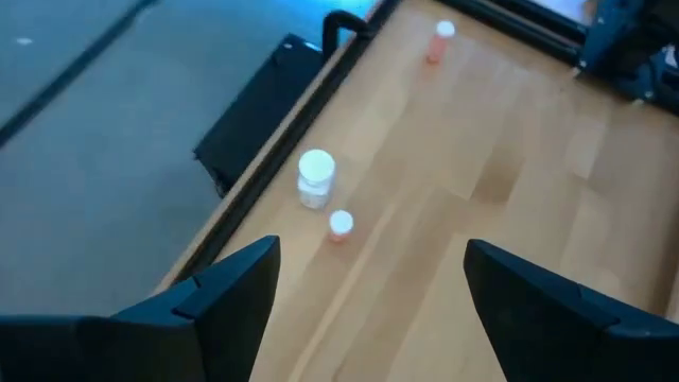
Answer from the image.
Which one is farther, camera-wise: pixel [439, 172] or pixel [247, 291]? Format: JSON
=> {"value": "pixel [439, 172]"}
Pixel [2, 289] or pixel [534, 102], which one's closer? Format: JSON
=> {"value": "pixel [534, 102]"}
depth check: pixel [371, 175] vs pixel [187, 345], which is farther
Format: JSON
=> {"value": "pixel [371, 175]"}
How far off is pixel [653, 224] from whoever took this picture (centimeters)? Format: JSON
=> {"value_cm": 47.4}
What's the straight distance from pixel [187, 345] over to pixel [534, 102] (centimeters)? Format: JSON
=> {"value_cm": 60.0}
Work out how far pixel [439, 172] is from pixel [2, 289]. Report lengths in centimeters. Format: JSON
=> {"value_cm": 146.4}
